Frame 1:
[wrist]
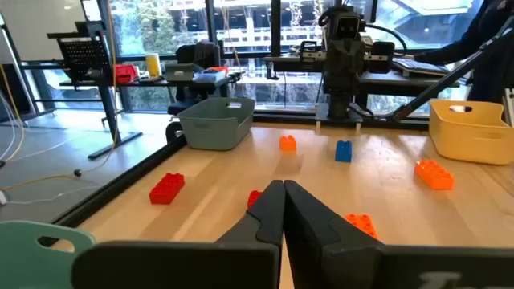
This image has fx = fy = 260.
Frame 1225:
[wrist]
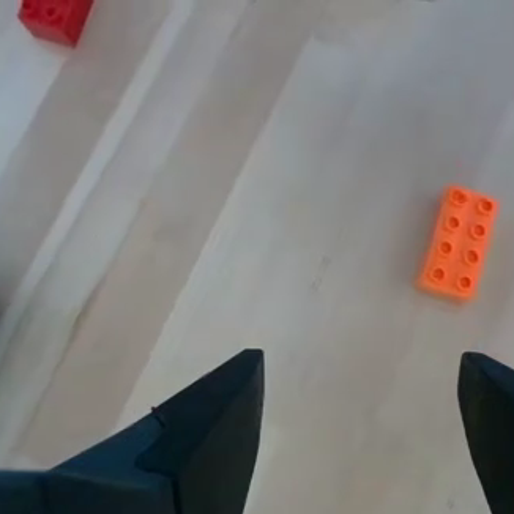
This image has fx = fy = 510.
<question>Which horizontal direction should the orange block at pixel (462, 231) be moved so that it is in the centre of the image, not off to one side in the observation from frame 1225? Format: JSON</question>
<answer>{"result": "left"}</answer>
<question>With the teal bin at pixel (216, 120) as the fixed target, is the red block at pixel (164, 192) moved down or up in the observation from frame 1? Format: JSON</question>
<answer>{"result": "up"}</answer>
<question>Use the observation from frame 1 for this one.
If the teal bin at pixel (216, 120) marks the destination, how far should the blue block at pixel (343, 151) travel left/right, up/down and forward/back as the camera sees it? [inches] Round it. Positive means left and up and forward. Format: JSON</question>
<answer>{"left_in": 10, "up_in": 3, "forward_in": 2}</answer>
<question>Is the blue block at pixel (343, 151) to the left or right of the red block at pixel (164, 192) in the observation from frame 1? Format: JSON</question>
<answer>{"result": "right"}</answer>
